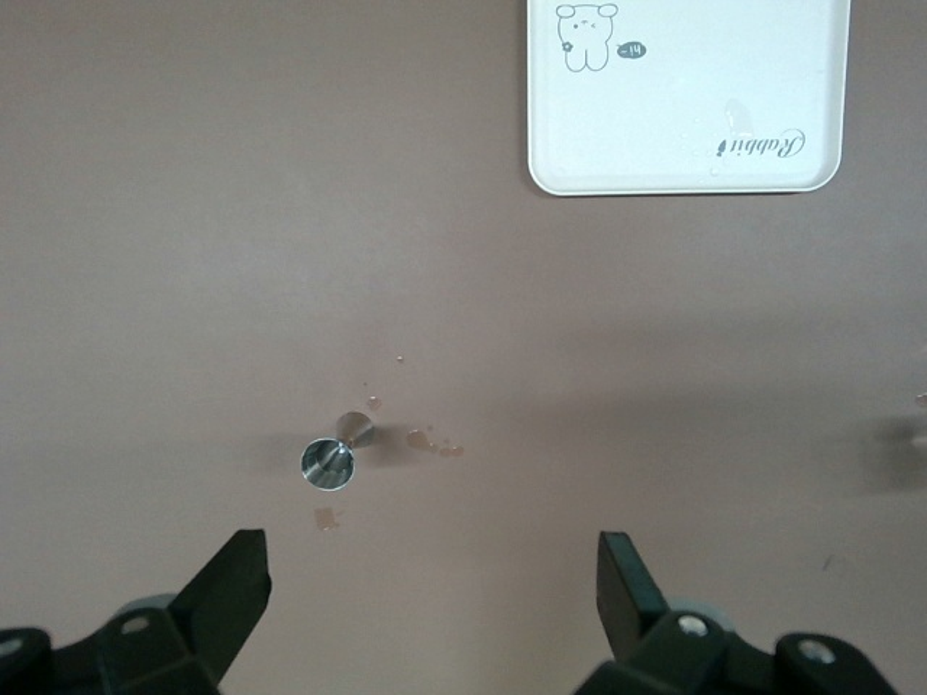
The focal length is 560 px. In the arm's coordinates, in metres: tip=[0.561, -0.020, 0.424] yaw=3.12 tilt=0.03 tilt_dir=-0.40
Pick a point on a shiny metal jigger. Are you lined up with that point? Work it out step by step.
Shiny metal jigger: at (326, 459)
Spot straight below the gripper: (469, 380)
Offset right in the image ≈ -0.126 m
Offset up in the image ≈ -0.056 m
Image right, in the arm's axes = (cos(yaw), sin(yaw)) = (cos(3.12), sin(3.12)) = (-1.000, 0.022)
Image up, in the arm's axes = (-sin(yaw), cos(yaw)) = (-0.022, -1.000)
Move = offset right * image right + offset up * image up = -0.126 * (-1.000, 0.022) + (-0.056) * (-0.022, -1.000) = (0.127, 0.053) m
Target = tip + move = (0.561, -0.020) + (0.127, 0.053) = (0.688, 0.033) m
Distance to move = sqrt(0.127^2 + 0.053^2) = 0.138 m
Lined up (within 0.02 m)? 0.138 >= 0.02, so no
